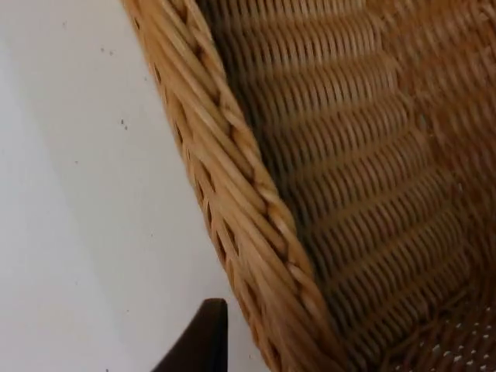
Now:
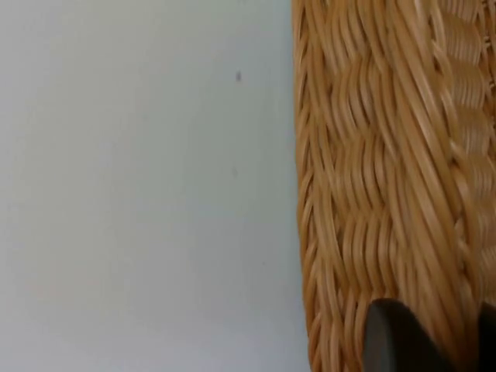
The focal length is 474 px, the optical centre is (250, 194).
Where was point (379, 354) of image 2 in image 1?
on the gripper
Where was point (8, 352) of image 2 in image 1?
out of view
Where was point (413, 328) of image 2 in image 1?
on the gripper
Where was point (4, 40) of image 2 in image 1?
out of view
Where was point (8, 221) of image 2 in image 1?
out of view
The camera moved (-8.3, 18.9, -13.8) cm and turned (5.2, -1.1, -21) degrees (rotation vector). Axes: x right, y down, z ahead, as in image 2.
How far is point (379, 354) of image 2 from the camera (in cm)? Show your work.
Same point in image 1: it moves with the camera, so can't triangulate
Depth ≈ 10.3 cm
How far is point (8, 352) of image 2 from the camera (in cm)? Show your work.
Same point in image 1: out of view, so can't triangulate
Depth ≈ 19.0 cm
